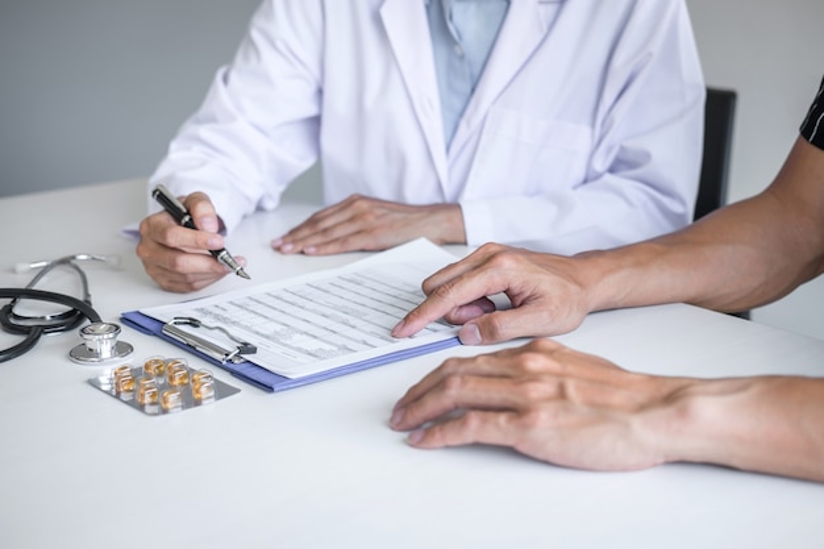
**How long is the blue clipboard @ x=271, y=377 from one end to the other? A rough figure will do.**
The true length of the blue clipboard @ x=271, y=377, not its pixel size, is 0.3m.

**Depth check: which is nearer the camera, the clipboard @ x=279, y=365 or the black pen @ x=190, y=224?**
For the clipboard @ x=279, y=365 versus the black pen @ x=190, y=224, closer to the camera is the clipboard.

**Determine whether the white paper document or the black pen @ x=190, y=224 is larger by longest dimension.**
In reality, between the white paper document and the black pen @ x=190, y=224, the bigger object is the white paper document.

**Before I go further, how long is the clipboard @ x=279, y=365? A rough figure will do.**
Judging from the image, the clipboard @ x=279, y=365 is about 0.3m long.

